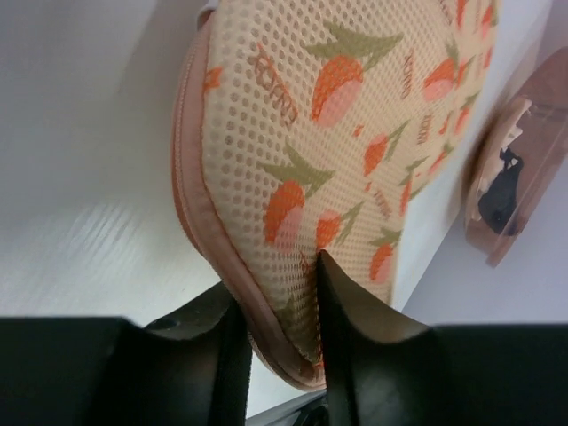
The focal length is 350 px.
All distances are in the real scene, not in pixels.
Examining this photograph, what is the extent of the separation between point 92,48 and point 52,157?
3.5 cm

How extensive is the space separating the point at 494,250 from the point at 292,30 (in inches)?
26.09

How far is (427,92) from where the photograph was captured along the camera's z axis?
0.17 meters

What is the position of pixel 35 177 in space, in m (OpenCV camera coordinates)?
(-0.078, -0.011, 0.106)

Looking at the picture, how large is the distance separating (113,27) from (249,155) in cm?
6.1

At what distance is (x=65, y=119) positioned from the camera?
105 mm

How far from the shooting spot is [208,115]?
3.19 inches

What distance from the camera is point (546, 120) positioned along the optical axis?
595mm

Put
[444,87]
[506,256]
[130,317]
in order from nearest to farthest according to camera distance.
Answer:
[130,317] < [444,87] < [506,256]

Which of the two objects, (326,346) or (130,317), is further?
(130,317)

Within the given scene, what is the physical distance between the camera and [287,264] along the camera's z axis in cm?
11.1

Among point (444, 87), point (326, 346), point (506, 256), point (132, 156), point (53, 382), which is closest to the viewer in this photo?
point (53, 382)

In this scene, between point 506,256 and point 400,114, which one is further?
point 506,256

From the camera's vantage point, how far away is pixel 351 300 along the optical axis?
9.1cm

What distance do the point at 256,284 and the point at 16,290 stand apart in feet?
0.28

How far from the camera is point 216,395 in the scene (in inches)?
2.66

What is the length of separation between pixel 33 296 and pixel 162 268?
5.2cm

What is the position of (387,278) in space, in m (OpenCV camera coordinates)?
(0.056, 0.036, 0.197)

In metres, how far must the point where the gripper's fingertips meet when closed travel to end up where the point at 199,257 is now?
0.05

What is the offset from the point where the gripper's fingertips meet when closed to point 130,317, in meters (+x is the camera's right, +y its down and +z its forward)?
(-0.072, 0.029, 0.012)

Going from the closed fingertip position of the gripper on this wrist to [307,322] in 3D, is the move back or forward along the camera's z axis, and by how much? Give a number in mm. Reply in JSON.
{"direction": "back", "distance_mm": 28}

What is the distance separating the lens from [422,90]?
0.17 meters

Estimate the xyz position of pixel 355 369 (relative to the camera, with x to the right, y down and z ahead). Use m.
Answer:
(0.011, 0.026, 0.059)

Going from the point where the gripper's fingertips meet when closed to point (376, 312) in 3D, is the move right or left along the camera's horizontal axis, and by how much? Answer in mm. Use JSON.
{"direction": "right", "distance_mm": 23}

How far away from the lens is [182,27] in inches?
4.69

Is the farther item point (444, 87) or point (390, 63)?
point (444, 87)

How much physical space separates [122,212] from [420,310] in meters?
0.80
